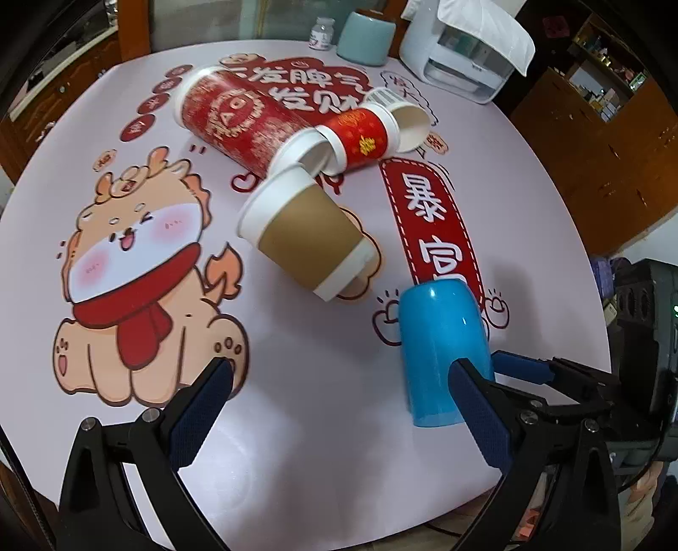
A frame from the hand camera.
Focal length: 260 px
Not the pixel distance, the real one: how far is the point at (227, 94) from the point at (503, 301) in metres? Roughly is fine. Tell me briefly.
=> 0.36 m
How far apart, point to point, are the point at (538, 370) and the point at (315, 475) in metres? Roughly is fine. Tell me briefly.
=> Estimated: 0.19 m.
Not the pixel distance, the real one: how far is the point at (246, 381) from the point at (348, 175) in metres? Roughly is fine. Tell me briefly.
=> Roughly 0.22 m.
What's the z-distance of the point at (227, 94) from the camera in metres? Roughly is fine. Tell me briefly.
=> Around 0.17 m.
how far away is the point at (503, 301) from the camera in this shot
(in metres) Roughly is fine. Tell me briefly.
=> Looks like 0.26 m.
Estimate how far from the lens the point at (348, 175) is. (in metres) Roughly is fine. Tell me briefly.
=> Roughly 0.26 m from the viewpoint.
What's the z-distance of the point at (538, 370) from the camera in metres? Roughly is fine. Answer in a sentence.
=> Its depth is about 0.15 m.
